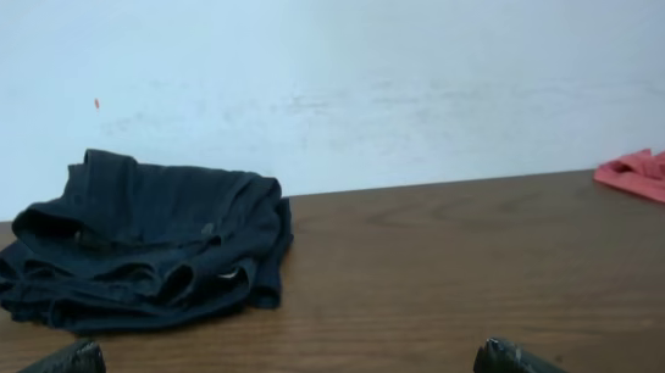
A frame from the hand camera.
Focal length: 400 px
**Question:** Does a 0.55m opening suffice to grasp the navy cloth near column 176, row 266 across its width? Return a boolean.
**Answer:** True

